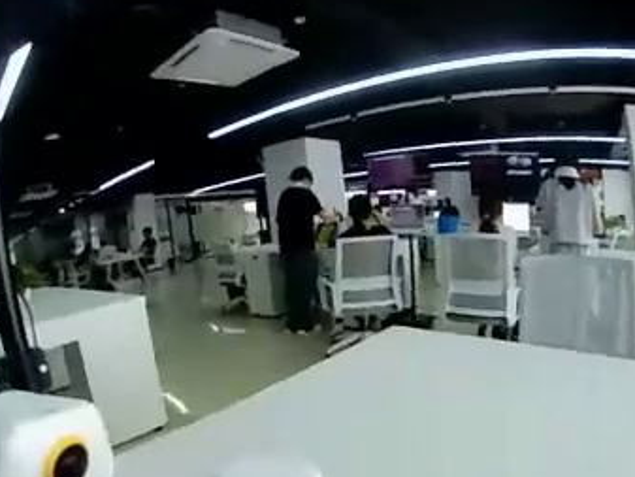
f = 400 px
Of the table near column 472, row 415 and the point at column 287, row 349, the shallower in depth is the table near column 472, row 415.
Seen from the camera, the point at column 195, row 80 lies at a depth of 3.33 m.
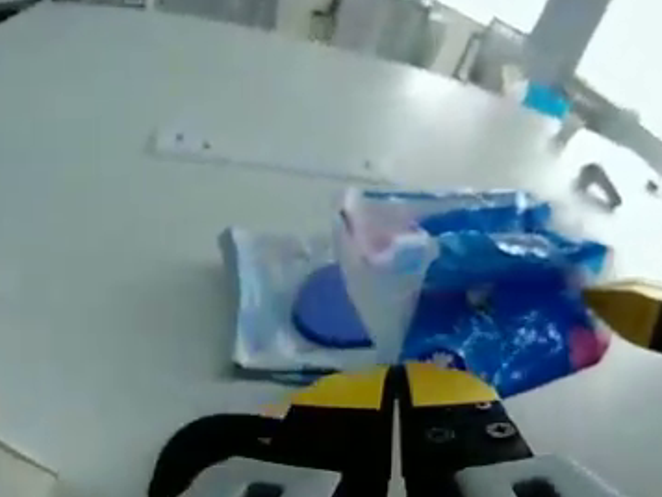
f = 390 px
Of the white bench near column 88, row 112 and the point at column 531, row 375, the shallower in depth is the point at column 531, row 375.
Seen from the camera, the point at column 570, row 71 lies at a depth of 2.16 m.
